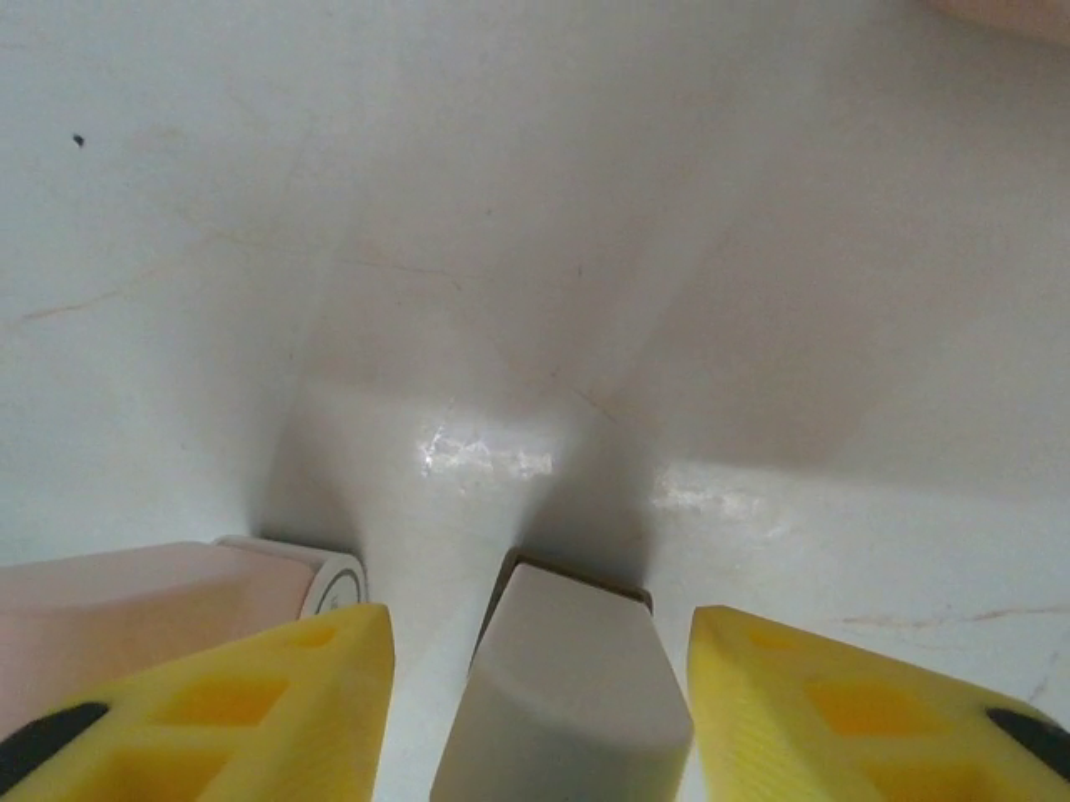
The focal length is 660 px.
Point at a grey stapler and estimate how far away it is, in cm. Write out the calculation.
Position in the image: (567, 710)
Edge pixels: (468, 676), (690, 746)
Size in the image = sqrt((690 - 468)^2 + (746 - 676)^2) = 233 px
True size ≈ 2.5 cm
Depth = focal length * true size / size in the image = 660 * 2.5 / 233 = 7.1 cm
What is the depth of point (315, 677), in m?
0.069
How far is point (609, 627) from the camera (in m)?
0.098
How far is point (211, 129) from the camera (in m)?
0.106
